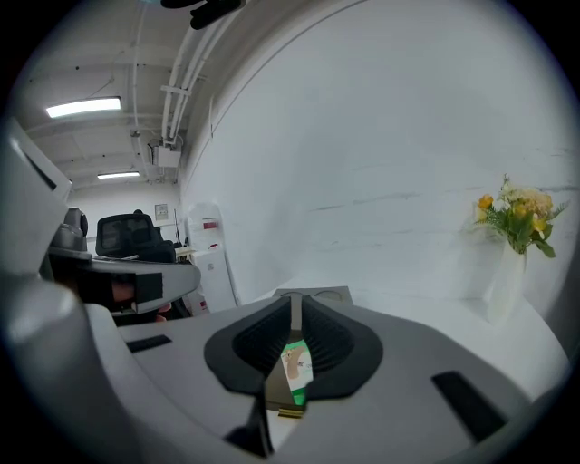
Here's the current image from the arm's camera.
Q: From the camera's point of view, is pixel x=389, y=195 more than 600mm away?
1) Yes 2) No
A: 2
Q: From the camera, how far is pixel x=374, y=217?
1) 224mm 2) 130mm 3) 384mm 4) 76mm
A: 3
Q: What's nearer the camera in this picture, pixel x=189, y=154 or pixel x=333, y=187?
1) pixel x=189, y=154 2) pixel x=333, y=187
A: 2
Q: please estimate depth for pixel x=381, y=138
1) 326mm 2) 544mm
A: 1
Q: how far pixel x=317, y=134 from pixel x=333, y=187
1) 42mm 2) 222mm 3) 73mm 4) 127mm
A: 2
